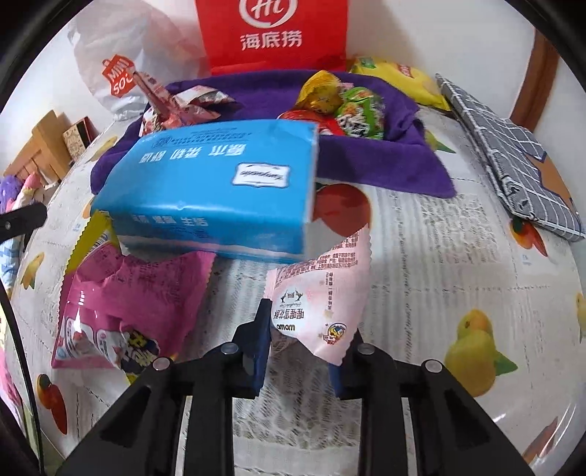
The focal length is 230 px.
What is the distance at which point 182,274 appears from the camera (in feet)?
0.401

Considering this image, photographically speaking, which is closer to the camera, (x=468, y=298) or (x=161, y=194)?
(x=161, y=194)

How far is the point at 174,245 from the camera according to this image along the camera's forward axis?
133 mm

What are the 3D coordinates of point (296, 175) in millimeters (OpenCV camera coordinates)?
(-1, -36, 106)

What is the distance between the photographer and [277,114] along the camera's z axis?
23.9cm

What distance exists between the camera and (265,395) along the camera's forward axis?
10.4cm

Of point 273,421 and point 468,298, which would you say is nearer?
point 273,421

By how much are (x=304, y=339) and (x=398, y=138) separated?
0.197 metres

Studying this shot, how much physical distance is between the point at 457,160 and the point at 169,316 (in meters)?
0.311

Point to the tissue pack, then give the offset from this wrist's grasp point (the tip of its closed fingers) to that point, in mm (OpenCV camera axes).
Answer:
[220,183], offset (-40, -69, -25)

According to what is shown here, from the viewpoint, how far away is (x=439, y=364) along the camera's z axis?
61 mm

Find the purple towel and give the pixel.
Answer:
(366, 161)

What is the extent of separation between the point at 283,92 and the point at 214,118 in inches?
4.67

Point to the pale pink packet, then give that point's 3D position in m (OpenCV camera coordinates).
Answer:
(322, 293), at (0.010, 0.017, 0.085)

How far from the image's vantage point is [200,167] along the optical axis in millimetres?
110

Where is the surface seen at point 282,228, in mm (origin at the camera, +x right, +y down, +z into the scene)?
(-7, -9, 101)

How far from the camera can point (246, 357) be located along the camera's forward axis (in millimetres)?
73

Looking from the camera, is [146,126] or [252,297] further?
[146,126]

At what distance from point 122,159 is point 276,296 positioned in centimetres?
16.0

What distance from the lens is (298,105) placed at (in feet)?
0.622
